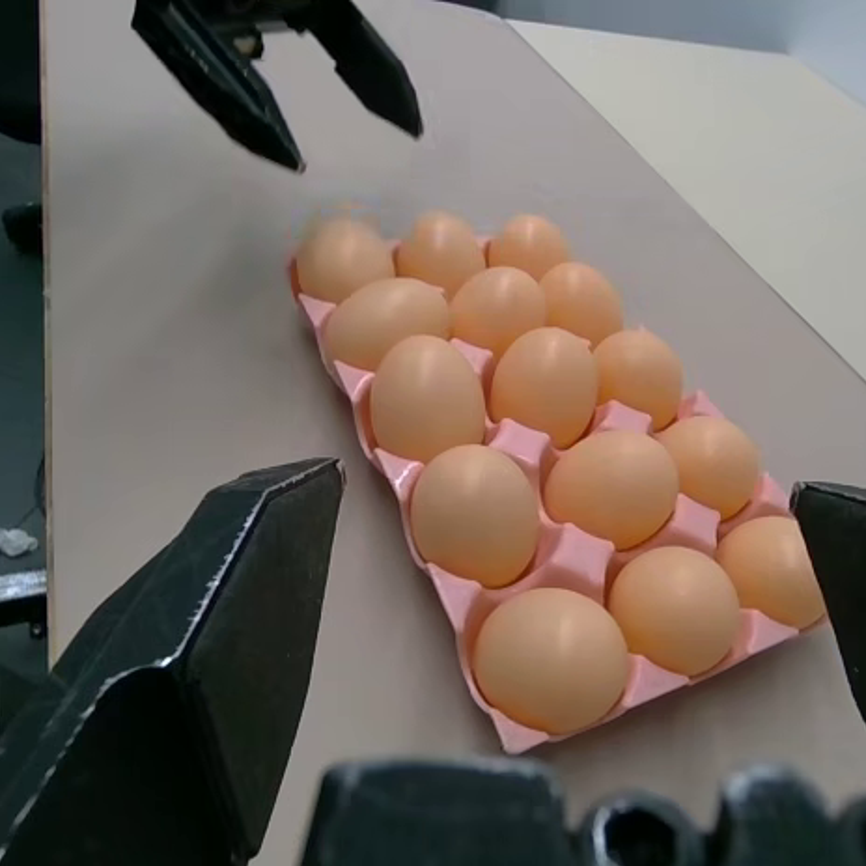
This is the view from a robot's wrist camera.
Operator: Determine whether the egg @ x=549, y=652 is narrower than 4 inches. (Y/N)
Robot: Y
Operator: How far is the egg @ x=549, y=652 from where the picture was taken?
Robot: Around 19.1 centimeters.
